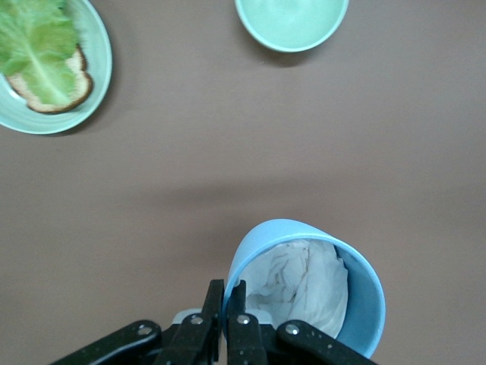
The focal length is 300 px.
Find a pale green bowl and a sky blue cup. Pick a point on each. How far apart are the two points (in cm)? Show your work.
Pale green bowl: pixel (285, 26), depth ≈ 38.7 cm
Sky blue cup: pixel (363, 325), depth ≈ 16.4 cm
Gap across the image ≈ 29.0 cm
Depth gap = 38.7 − 16.4 = 22.3 cm
Distance = √(gap across the image² + depth gap²) = √(29.0² + 22.3²) = 36.6 cm
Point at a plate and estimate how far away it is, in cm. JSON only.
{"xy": [17, 117], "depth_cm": 39.5}
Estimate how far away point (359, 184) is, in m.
0.445
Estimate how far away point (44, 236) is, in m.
0.440
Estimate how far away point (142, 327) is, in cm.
10.9
